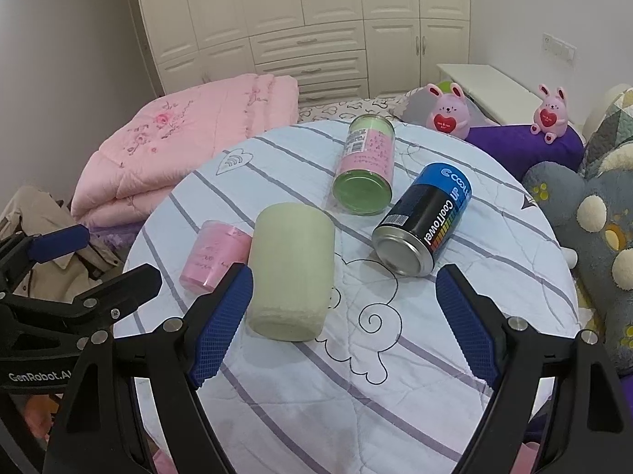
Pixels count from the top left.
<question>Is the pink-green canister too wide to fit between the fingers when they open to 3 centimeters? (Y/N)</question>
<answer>Y</answer>
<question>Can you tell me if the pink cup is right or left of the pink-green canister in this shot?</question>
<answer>left</answer>
